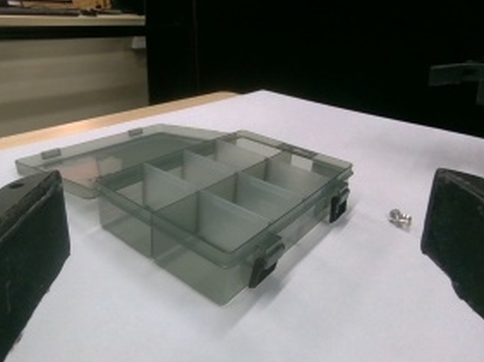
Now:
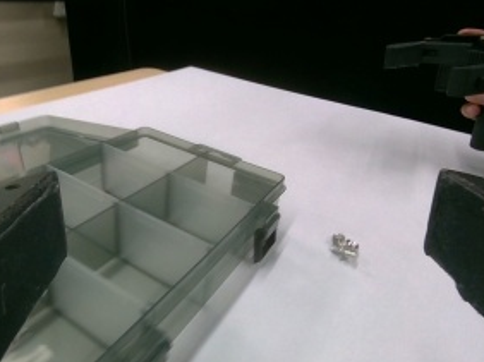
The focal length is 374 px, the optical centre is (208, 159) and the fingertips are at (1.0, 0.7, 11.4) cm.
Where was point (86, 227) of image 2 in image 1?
[214, 187]
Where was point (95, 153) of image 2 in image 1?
[208, 146]
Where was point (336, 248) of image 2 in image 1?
[394, 219]
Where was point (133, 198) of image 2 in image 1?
[246, 171]
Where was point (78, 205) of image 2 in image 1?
[205, 175]
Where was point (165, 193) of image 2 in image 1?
[264, 172]
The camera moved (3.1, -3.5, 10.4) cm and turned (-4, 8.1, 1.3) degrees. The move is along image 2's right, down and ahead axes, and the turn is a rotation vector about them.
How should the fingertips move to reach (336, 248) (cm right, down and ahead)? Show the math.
Match in image 1: (394, 219)
Lens distortion: small
Without the rotation = (394, 219) rotated by (4, -8.1, -1.3) degrees = (332, 186)
Shift in y = 186 − 248 = -62 px
Pixels from centre = 186 − 159 = 27 px
Depth = (focal length × move down − pixels from centre × move ahead) ÷ shift = (374 × (-3.5) − 27 × 10.4) ÷ (-62) = (-1309 − 280.8) ÷ (-62) = -1589.8 ÷ (-62) = 25.6 cm
Right of the camera = (x − centre x) × depth ÷ focal length = (336 − 208) × 25.6 ÷ 374 = 8.8 cm
Down from the camera = (y − centre y) × depth ÷ focal length = (248 − 159) × 25.6 ÷ 374 = 6.1 cm
From the fingertips = (right, down, depth) − fingertips = (8.8, 6.1, 25.6) − (1.0, 0.7, 11.4) = (7.8, 5.4, 14.2) cm
Between the fingers? no
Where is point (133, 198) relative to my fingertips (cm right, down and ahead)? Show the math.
Match in image 1: (246, 171)
Lens distortion: small
Without the rotation = (246, 171) rotated by (4, -8.1, -1.3) degrees = (193, 145)
Shift in x = 193 − 133 = 60 px
Pixels from centre = 193 − 208 = -15 px
Depth = (focal length × move right − pixels from centre × move ahead) ÷ shift = (374 × 3.1 − (-15) × 10.4) ÷ 60 = (1159.4 − (-156)) ÷ 60 = 1315.4 ÷ 60 = 21.9 cm
Right of the camera = (x − centre x) × depth ÷ focal length = (133 − 208) × 21.9 ÷ 374 = -4.4 cm
Down from the camera = (y − centre y) × depth ÷ focal length = (198 − 159) × 21.9 ÷ 374 = 2.3 cm
From the fingertips = (right, down, depth) − fingertips = (-4.4, 2.3, 21.9) − (1.0, 0.7, 11.4) = (-5.4, 1.6, 10.5) cm
Between the fingers? no
